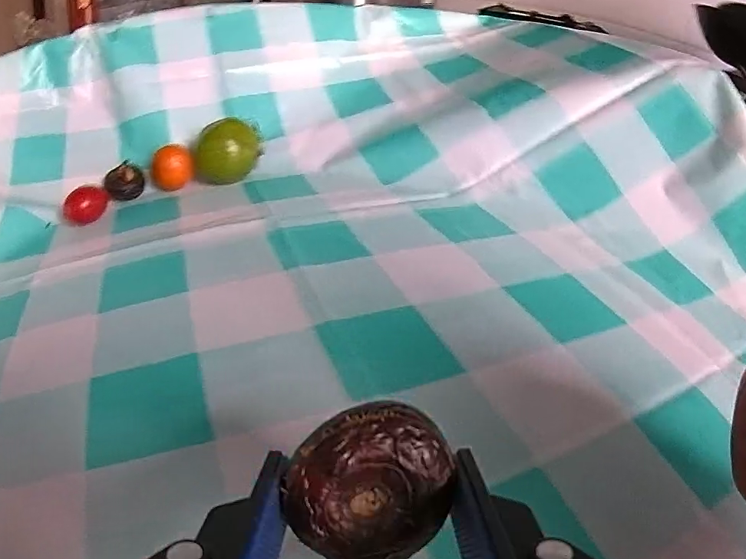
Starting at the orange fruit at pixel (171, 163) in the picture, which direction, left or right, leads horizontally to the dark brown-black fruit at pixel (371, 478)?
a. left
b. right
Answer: b.
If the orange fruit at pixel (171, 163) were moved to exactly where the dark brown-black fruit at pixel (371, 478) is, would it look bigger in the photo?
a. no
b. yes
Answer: b.
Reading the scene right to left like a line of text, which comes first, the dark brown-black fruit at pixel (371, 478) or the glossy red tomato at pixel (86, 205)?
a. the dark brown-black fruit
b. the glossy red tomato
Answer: a.
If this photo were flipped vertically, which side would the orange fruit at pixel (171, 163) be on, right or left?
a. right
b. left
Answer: b.
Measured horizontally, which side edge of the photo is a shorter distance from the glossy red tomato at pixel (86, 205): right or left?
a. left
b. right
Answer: a.
